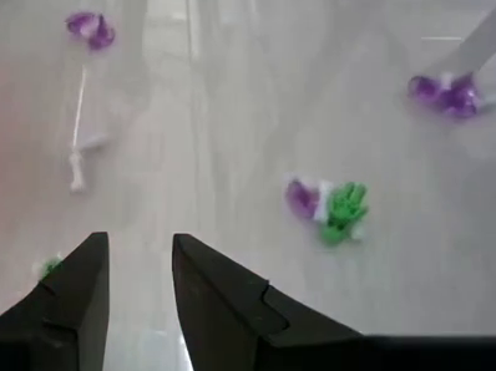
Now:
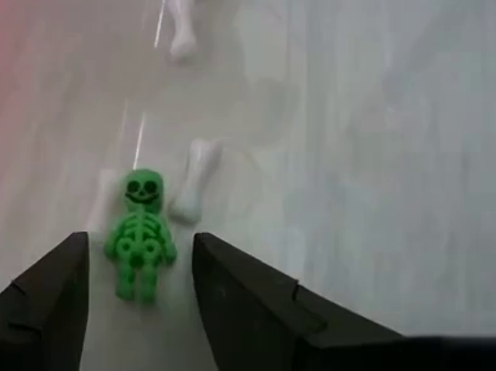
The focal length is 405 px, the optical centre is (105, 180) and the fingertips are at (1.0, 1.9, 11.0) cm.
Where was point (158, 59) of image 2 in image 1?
[65, 193]
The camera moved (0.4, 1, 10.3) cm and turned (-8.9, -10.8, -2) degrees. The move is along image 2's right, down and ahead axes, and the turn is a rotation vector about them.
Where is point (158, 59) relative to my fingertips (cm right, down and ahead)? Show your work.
In image 1: (65, 193)
Lens distortion: small
Corrected for the turn = (65, 193) rotated by (8.9, 10.8, 2) degrees = (142, 130)
Disparity in y = 130 - 59 = 71 px
Pixels from centre = 130 - 180 = -50 px
Depth = (focal length × move down - pixels from centre × move ahead) / disparity = (405 × 1 - (-50) × 10.3) / 71 = (405 - (-515)) / 71 = 920 / 71 = 13.0 cm
Right of the camera = (x - centre x) × depth / focal length = (158 - 105) × 13.0 / 405 = 1.7 cm
Down from the camera = (y - centre y) × depth / focal length = (59 - 180) × 13.0 / 405 = -3.9 cm
Offset = (right, down, depth) - fingertips = (1.7, -3.9, 13.0) - (1.0, 1.9, 11.0) = (0.7, -5.8, 2.0) cm
Would the fingertips close on that exact spot? no
